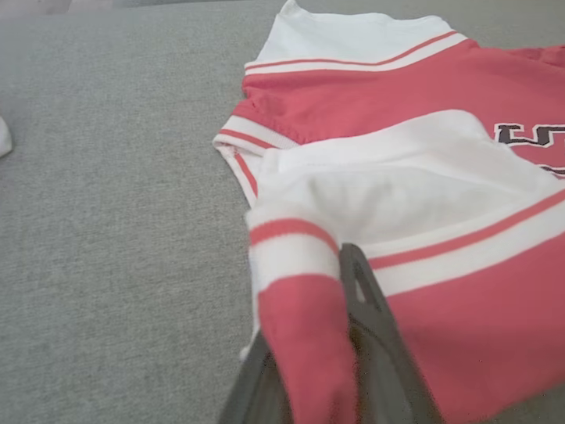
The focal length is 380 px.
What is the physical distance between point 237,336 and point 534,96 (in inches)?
8.83

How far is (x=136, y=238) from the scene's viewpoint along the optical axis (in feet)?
0.573

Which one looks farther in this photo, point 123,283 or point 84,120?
point 84,120

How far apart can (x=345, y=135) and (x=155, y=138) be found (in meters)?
0.103

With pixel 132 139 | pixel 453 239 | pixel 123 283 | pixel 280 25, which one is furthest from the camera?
pixel 280 25

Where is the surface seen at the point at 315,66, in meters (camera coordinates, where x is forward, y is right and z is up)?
(0.243, 0.021, 0.092)

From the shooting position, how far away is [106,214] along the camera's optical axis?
0.183 m

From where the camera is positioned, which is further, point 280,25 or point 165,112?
point 280,25

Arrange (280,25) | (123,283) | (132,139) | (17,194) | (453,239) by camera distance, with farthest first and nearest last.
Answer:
(280,25) > (132,139) > (17,194) > (123,283) > (453,239)

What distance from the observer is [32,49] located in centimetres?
29.8

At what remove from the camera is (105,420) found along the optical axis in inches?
5.20

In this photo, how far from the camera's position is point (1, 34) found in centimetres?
32.6

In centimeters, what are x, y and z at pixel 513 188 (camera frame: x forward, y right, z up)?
(15.0, 9.6, 1.0)

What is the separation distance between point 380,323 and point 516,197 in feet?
0.358

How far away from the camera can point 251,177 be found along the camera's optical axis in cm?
19.1

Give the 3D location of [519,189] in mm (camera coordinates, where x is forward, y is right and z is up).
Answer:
(149, 99, 9)

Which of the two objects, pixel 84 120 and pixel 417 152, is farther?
pixel 84 120

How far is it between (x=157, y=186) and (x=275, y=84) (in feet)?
0.320

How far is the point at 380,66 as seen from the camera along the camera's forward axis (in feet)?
0.803

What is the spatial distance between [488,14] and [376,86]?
0.212 m

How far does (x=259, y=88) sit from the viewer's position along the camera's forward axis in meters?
0.239

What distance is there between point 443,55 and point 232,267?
0.671 feet

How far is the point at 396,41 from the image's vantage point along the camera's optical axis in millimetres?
266
